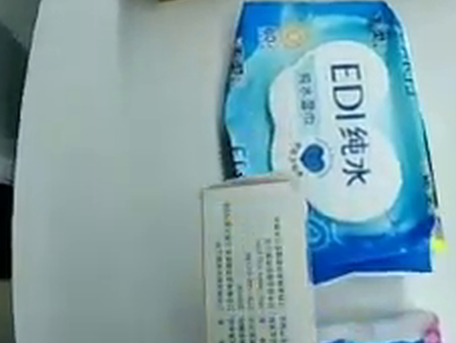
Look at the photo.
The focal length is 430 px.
Work out whether the blue plastic wipes pack seen at x=323, y=107 or the small white carton is the more distant one.
It's the blue plastic wipes pack.

How broad is the blue plastic wipes pack seen at x=323, y=107 in cm?
11.3 centimeters or so.

Length of the straight line joining the small white carton seen at x=261, y=319 and the blue plastic wipes pack seen at x=323, y=107 in cm?
~16.3 centimeters

